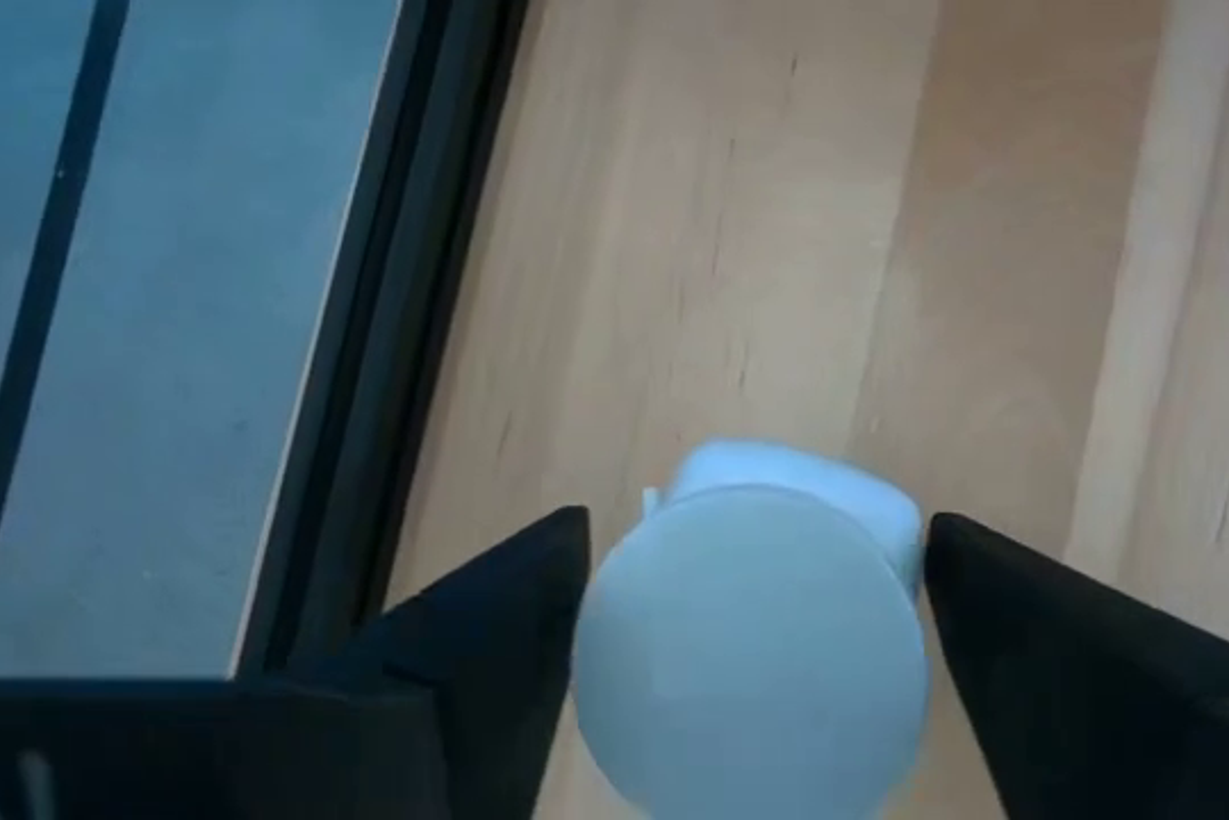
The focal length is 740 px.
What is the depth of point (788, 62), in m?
0.168
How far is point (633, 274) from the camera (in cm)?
17.0
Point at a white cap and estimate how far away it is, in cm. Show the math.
Pixel: (745, 638)
Edge pixels: (576, 629), (920, 629)
Span in the image = 920 - 576 = 344 px
True span ≈ 3.7 cm
Distance from the camera = focal length * true span / span in the image = 740 * 3.7 / 344 = 8.0 cm
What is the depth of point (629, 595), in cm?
8.0
